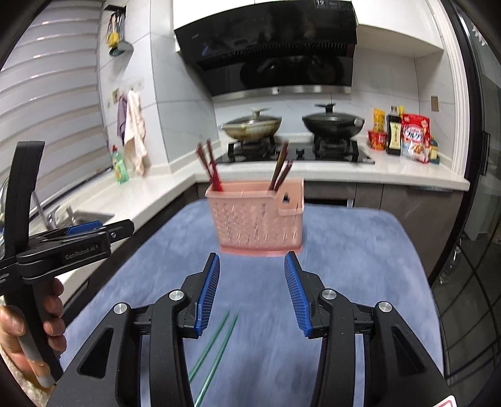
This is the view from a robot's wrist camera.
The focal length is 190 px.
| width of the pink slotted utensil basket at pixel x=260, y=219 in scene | 176 millimeters |
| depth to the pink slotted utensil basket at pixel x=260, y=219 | 365 millimeters |
